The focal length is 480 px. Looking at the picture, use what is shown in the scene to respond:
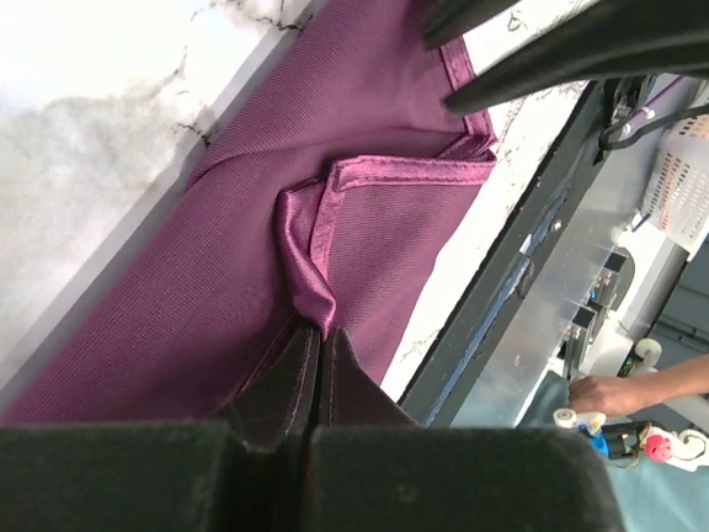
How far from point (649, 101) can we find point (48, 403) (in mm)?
564

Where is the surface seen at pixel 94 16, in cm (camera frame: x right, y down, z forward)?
(-4.2, -4.1, 7.8)

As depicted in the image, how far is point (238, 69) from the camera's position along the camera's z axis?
0.340 ft

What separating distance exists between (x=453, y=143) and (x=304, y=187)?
0.062 m

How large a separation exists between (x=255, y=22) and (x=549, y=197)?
0.298 metres

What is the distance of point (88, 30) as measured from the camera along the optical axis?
78 mm

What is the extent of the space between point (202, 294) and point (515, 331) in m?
0.392

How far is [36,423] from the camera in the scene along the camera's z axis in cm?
9.2

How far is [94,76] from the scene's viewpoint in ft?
0.268

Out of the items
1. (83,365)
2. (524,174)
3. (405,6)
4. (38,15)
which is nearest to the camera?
(38,15)

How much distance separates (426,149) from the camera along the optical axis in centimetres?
15.5

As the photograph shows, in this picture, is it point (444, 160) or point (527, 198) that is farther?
point (527, 198)

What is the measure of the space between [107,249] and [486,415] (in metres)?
0.498

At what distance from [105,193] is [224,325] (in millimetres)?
45

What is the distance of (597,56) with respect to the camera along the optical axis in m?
0.085

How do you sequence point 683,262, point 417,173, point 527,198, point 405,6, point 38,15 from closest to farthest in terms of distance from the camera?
point 38,15, point 405,6, point 417,173, point 527,198, point 683,262

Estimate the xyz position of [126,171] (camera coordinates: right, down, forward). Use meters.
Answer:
(-0.044, -0.018, 0.093)

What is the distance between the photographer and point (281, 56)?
0.365ft

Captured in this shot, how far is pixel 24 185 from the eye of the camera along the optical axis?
79 millimetres

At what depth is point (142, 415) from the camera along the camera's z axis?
0.375ft

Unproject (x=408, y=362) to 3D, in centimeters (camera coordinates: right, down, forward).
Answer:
(2.9, 5.3, 26.4)

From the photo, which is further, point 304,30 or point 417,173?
point 417,173

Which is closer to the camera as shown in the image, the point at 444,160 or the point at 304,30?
the point at 304,30
